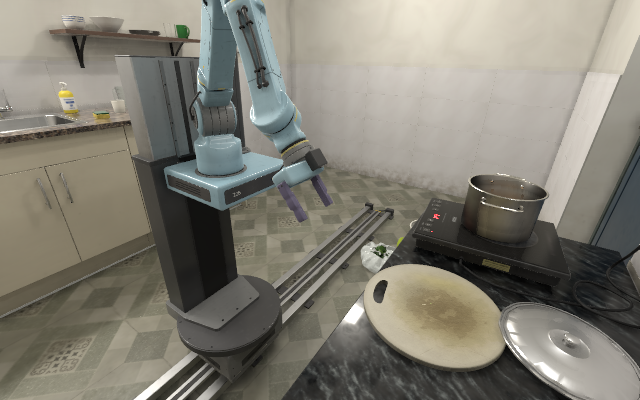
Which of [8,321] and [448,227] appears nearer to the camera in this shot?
[448,227]

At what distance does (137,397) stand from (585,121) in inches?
107.57

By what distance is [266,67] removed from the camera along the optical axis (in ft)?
1.778

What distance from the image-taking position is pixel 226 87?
0.807 meters

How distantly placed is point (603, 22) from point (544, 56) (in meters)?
0.359

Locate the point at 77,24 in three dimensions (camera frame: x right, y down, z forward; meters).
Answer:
(-1.444, -1.045, 1.751)

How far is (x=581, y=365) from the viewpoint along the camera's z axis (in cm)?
51.1

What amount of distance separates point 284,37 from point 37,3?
2.242 m

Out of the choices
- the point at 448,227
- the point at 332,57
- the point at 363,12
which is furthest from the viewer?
the point at 332,57

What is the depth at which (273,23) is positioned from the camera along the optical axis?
324.1cm

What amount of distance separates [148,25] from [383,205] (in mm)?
2430

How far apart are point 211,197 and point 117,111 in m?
1.533

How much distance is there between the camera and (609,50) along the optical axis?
1772mm

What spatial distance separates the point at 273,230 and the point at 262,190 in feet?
4.618

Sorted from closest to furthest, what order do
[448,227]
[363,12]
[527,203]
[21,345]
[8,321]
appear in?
1. [527,203]
2. [448,227]
3. [21,345]
4. [8,321]
5. [363,12]

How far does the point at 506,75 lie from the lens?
2.492 meters

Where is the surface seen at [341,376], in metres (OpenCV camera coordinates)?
(0.037, 0.303, 0.504)

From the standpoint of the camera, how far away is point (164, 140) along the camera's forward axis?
3.230ft

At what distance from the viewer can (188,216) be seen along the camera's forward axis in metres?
1.129

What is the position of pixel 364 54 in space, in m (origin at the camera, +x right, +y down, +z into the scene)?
(0.468, -1.531, 3.094)

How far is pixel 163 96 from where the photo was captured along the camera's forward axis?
945 millimetres

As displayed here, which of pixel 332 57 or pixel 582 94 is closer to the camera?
pixel 582 94
